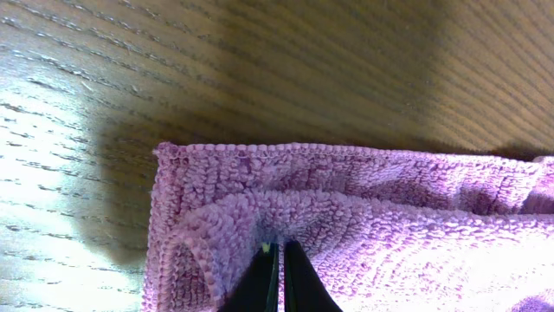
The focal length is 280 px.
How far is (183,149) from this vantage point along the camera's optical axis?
7.3 cm

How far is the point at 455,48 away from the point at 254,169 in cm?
8.0

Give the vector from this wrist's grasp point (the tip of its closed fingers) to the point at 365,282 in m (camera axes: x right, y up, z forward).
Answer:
(0.035, -0.015, 0.014)

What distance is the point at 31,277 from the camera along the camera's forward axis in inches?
2.98

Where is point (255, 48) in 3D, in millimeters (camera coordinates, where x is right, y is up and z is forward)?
(-6, 29, 74)

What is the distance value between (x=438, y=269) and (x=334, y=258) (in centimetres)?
5.3

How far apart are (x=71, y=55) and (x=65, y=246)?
0.051 meters

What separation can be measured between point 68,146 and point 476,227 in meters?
0.137

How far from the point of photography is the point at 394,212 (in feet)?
0.315

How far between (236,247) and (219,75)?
0.045 m

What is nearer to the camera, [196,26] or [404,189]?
[196,26]

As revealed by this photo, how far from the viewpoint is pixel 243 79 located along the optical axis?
76 mm

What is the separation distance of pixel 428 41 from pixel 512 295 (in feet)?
0.489

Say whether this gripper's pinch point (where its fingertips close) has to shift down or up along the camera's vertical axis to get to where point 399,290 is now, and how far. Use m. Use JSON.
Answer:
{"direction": "down", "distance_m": 0.023}

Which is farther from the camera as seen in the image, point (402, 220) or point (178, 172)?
point (402, 220)

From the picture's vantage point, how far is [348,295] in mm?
111

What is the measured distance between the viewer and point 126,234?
8.0 centimetres

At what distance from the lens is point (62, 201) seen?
0.071m

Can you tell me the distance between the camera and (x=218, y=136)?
3.10 inches

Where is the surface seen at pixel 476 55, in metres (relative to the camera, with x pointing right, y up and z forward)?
(0.071, 0.037, 0.100)

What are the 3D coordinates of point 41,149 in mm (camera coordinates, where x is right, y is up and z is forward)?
(-56, 2, 66)

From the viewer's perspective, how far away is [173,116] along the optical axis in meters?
0.073

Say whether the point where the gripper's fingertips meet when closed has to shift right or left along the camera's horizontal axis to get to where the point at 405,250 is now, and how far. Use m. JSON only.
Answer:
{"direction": "right", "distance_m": 0.048}

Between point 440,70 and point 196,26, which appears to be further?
point 440,70

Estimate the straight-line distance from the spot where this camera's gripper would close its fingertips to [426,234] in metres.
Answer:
0.056
